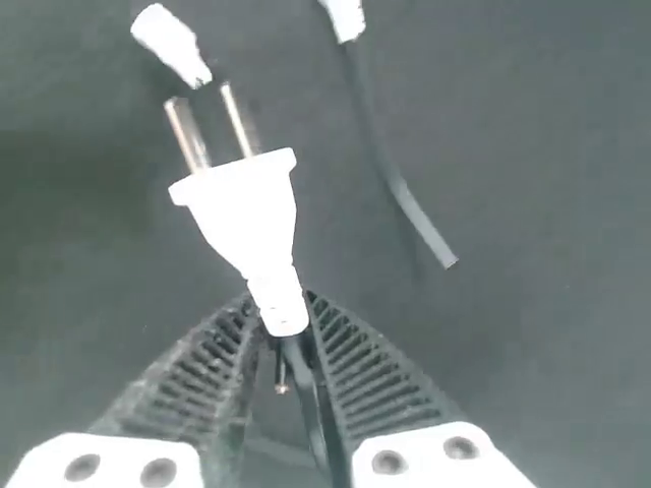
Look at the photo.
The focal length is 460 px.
Operator: How far does the point at column 501, row 178 lie from the point of view of this shot (cm)? Return JSON.
Robot: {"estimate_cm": 26.2}
Operator: What's the distance to the point at column 112, row 223 from the camera position (cm)? Return JSON.
Robot: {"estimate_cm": 22.0}
Operator: Kindly provide the distance between the point at column 173, row 391 and the white two-prong plug at column 244, row 219. Answer in cm. Return JSON.
Robot: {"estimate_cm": 4.1}
Operator: What is the depth value of the white two-prong plug at column 244, row 219 (cm)? Return JSON.
Robot: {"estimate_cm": 10.9}
Operator: depth of the point at column 480, row 422
Answer in cm. Return JSON.
Robot: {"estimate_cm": 27.7}
Operator: distance camera the point at column 575, row 466
Answer in cm. Return JSON.
Robot: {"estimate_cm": 29.9}
